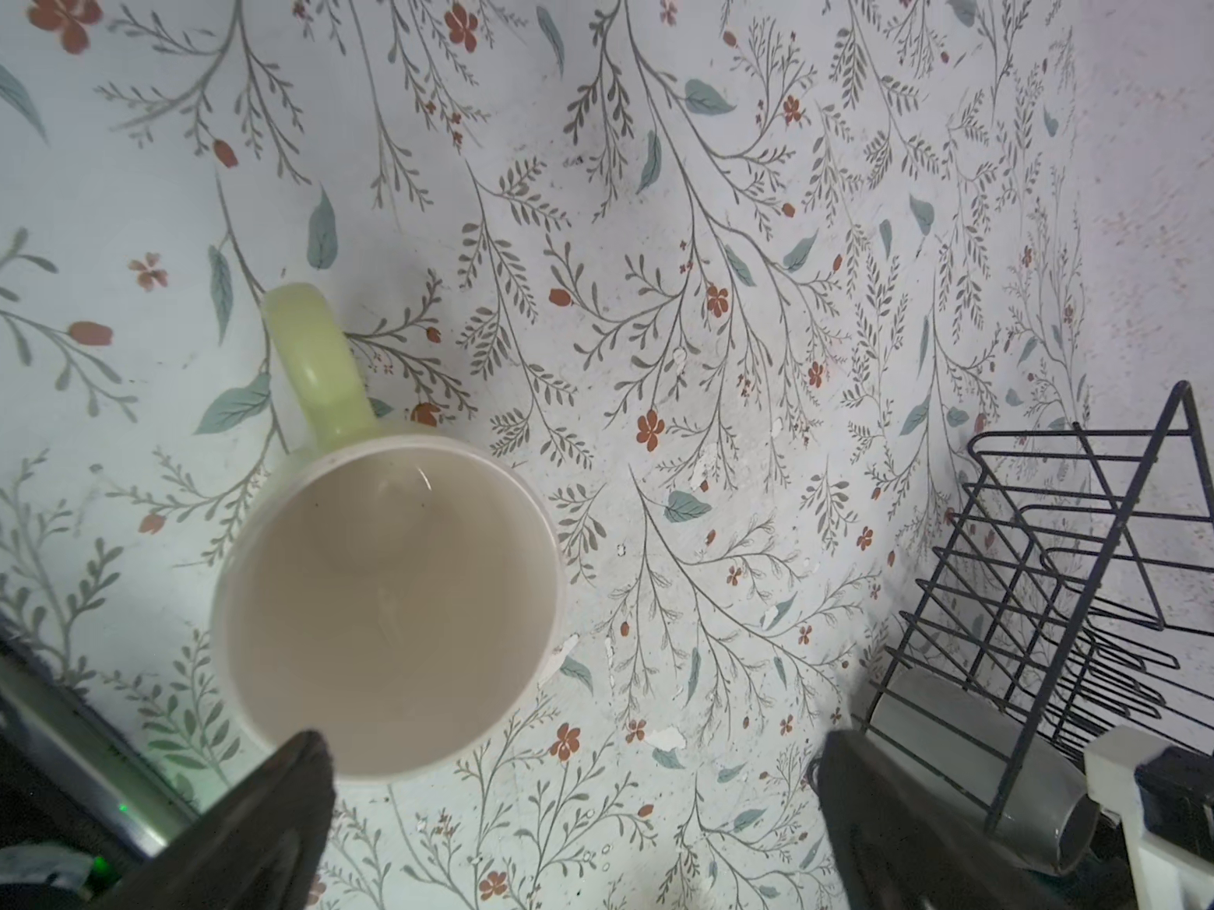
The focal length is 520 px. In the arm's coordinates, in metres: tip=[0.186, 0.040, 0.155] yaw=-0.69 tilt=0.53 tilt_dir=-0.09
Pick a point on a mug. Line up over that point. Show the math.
Mug: pixel (390, 585)
Spot straight below the gripper: (430, 539)
Offset right in the picture ≈ -0.017 m
Offset up in the picture ≈ -0.015 m
Picture right, in the arm's axes = (cos(yaw), sin(yaw)) = (cos(-0.69), sin(-0.69)) = (0.771, -0.637)
Picture up, in the arm's axes = (-sin(yaw), cos(yaw)) = (0.637, 0.771)
Move = offset right × picture right + offset up × picture up = -0.017 × (0.771, -0.637) + (-0.015) × (0.637, 0.771) = (-0.023, -0.001) m
Goal = tip + move = (0.186, 0.040) + (-0.023, -0.001) = (0.163, 0.039) m
Length of the move = √((-0.023)² + (-0.001)²) = 0.023 m
Lined up already (within 0.02 m)? 0.023 ≥ 0.02, so no
